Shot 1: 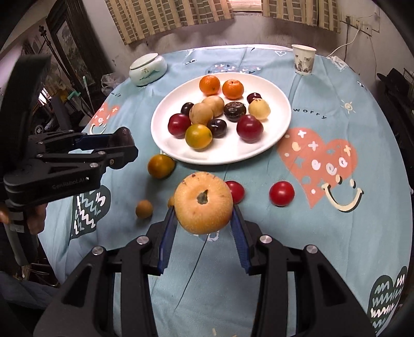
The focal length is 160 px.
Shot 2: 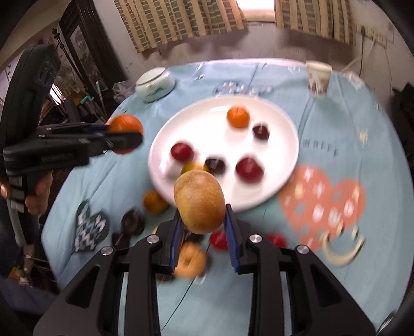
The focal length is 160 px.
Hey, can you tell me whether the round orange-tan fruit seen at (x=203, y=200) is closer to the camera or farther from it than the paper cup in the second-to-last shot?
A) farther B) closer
B

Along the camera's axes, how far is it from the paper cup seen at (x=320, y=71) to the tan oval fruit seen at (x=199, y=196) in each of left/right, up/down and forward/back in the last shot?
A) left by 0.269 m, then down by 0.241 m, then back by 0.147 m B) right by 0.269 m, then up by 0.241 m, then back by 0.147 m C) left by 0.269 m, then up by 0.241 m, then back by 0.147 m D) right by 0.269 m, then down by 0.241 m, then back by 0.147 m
A

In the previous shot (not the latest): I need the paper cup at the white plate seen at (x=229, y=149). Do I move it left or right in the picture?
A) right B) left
B

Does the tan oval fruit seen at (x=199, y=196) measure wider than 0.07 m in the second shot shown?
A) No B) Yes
A

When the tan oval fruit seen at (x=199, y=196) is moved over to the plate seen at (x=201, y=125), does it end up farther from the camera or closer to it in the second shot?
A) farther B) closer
A

